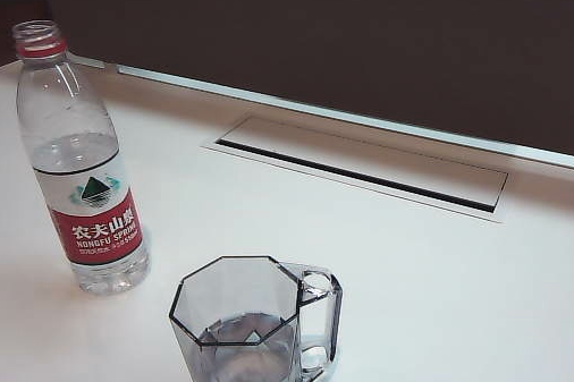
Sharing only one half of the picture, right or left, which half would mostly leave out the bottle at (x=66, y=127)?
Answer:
Right
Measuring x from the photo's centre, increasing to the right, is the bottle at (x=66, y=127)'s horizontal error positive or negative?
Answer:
Negative
